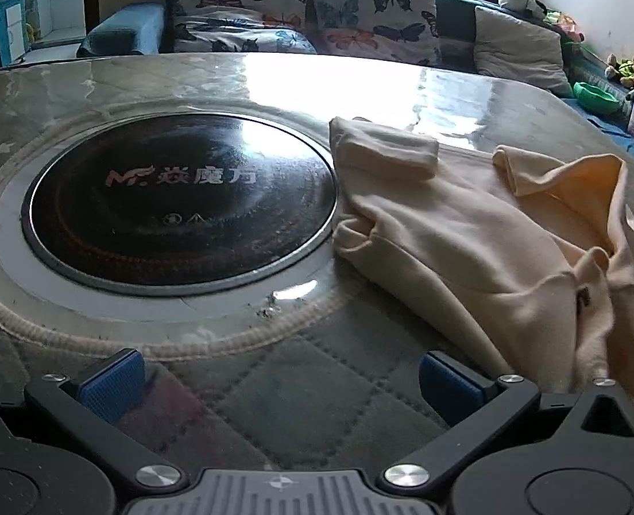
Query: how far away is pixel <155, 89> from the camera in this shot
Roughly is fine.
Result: Pixel <155, 89> sits about 41cm away.
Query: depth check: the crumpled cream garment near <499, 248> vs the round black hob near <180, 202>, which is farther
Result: the round black hob
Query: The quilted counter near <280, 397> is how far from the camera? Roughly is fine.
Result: 17cm or so.
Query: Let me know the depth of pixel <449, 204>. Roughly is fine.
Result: Somewhere near 27cm.
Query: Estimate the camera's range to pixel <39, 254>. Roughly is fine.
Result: I'd say 21cm.
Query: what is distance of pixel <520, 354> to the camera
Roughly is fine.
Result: It's roughly 18cm from the lens.
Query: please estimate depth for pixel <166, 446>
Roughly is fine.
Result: 14cm, roughly.
